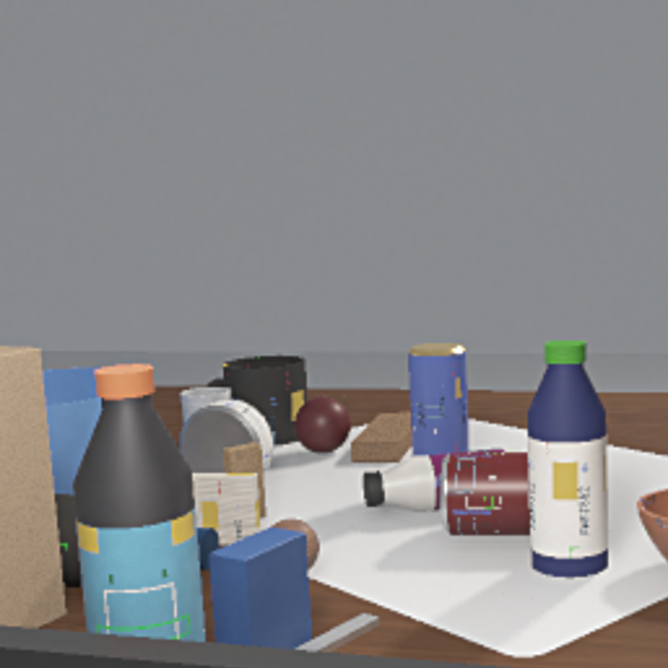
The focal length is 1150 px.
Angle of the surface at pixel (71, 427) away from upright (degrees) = 2 degrees
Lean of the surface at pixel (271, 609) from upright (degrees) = 0 degrees
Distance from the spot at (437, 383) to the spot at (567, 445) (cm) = 24.0cm
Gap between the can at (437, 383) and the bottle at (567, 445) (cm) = 18.4cm
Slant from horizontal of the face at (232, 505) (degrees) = 90 degrees
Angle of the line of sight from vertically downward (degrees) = 82 degrees
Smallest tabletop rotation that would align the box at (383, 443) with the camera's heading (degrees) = 15 degrees
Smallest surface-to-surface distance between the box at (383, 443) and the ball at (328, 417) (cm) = 1.1cm
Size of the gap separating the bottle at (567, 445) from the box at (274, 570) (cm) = 19.0cm
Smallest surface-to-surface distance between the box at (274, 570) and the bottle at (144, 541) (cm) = 2.7cm
